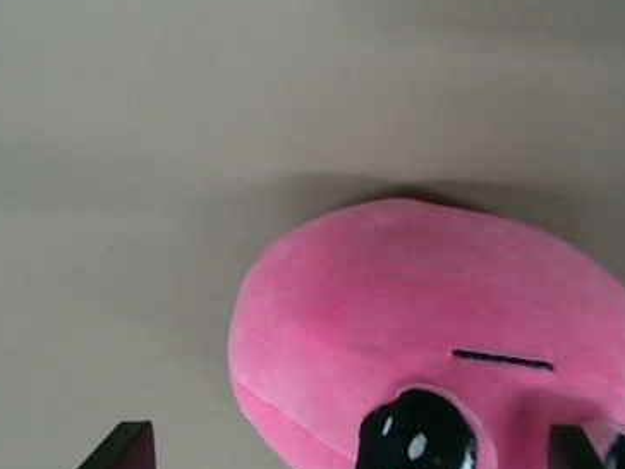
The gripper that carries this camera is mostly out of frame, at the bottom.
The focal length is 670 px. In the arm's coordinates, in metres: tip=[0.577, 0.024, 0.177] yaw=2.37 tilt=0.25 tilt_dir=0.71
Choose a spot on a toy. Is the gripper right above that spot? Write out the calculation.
Toy: pixel (412, 342)
Going straight down, the gripper lands at: (366, 337)
Gap right in the picture ≈ 0.016 m
Gap up in the picture ≈ 0.000 m
Picture right, in the arm's axes = (cos(yaw), sin(yaw)) = (cos(2.37), sin(2.37)) = (-0.717, 0.697)
Picture up, in the arm's axes = (-sin(yaw), cos(yaw)) = (-0.697, -0.717)
Move = gap right × picture right + gap up × picture up = 0.016 × (-0.717, 0.697) + 0.000 × (-0.697, -0.717) = (-0.011, 0.011) m
Goal = tip + move = (0.577, 0.024) + (-0.011, 0.011) = (0.566, 0.035) m
Length of the move = √((-0.011)² + 0.011²) = 0.016 m
Lined up (within 0.02 m)? 0.016 < 0.02, so yes
